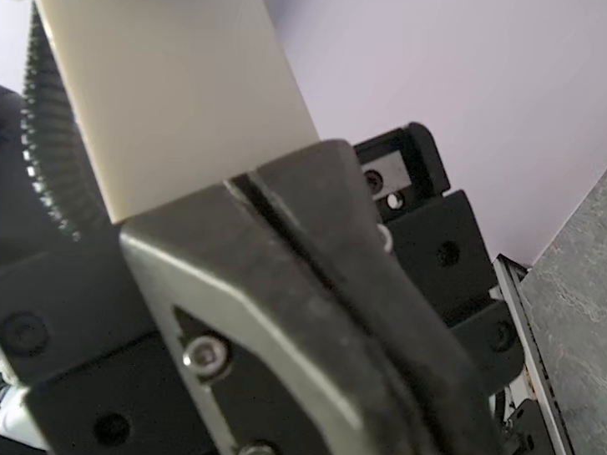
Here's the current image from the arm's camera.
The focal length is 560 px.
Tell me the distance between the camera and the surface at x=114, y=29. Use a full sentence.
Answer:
The distance between the camera and the surface at x=114, y=29 comes out to 120 mm.
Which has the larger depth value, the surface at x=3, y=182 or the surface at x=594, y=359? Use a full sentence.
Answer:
Of the pair the surface at x=3, y=182 and the surface at x=594, y=359, the one farther out is the surface at x=594, y=359.
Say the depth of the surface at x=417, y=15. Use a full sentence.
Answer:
Looking through the camera, the surface at x=417, y=15 is about 551 mm away.
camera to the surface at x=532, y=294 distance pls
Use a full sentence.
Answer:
Measured from the camera, the surface at x=532, y=294 is 576 mm away.
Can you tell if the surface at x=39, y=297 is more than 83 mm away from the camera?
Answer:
Yes.
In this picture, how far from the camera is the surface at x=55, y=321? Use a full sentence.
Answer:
Relative to the camera, the surface at x=55, y=321 sits at a depth of 118 mm.
